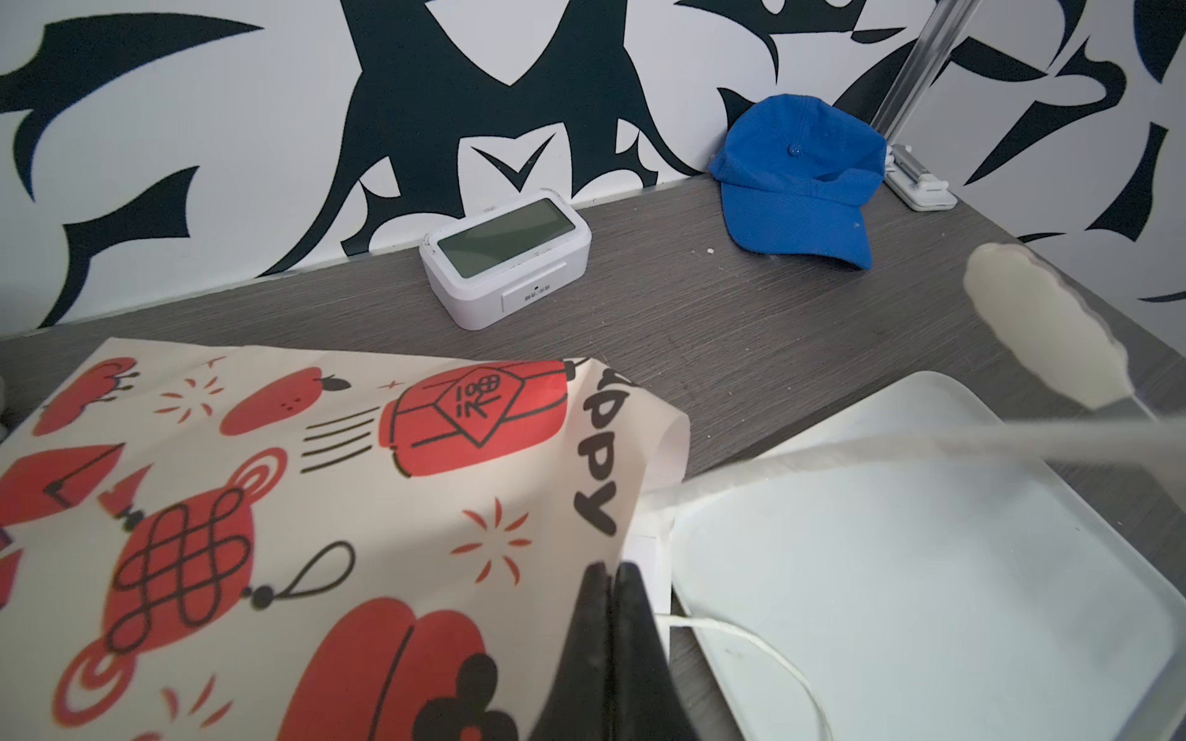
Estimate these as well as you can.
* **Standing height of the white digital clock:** 49 mm
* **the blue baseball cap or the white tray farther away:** the blue baseball cap
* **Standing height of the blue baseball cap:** 55 mm
